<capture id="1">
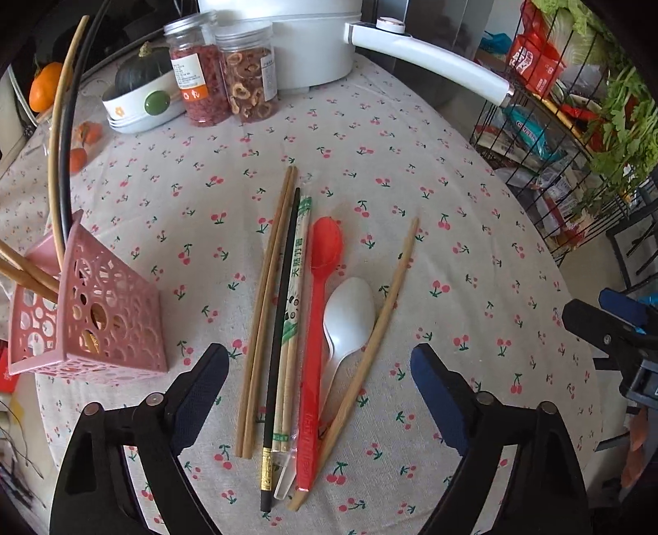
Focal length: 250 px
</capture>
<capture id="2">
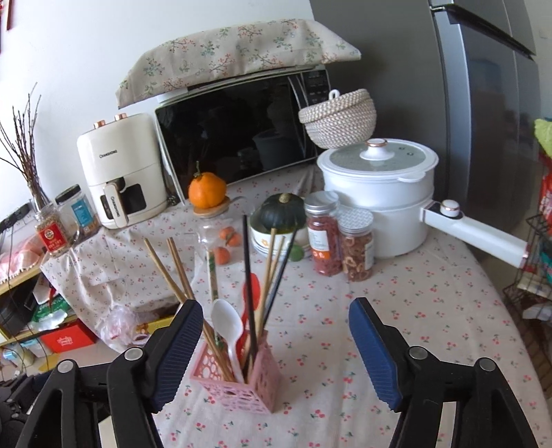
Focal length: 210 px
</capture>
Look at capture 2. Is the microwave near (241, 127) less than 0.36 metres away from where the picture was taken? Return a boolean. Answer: False
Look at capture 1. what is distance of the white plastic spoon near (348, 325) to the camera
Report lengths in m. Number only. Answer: 0.153
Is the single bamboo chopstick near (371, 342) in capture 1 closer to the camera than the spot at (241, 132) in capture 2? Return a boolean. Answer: True
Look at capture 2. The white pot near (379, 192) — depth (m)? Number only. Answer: 0.388
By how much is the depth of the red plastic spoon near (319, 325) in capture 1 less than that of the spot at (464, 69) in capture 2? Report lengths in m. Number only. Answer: 0.206
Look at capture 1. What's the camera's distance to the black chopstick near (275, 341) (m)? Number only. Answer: 0.159
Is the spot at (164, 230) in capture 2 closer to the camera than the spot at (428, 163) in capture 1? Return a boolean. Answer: False
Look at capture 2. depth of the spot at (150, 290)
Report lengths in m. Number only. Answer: 0.682
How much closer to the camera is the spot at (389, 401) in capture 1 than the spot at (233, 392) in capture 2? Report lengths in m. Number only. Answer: 0.094
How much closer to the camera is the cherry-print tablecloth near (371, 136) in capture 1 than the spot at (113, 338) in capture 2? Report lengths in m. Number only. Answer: 0.332
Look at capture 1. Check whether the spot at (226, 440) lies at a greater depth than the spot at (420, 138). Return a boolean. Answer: False
